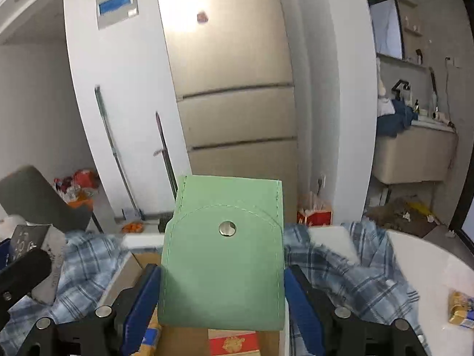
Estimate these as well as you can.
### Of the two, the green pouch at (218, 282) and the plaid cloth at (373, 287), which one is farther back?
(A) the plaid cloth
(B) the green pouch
A

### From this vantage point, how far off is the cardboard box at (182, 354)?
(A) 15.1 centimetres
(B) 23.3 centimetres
B

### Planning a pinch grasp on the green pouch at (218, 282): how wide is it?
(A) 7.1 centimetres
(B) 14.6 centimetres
A

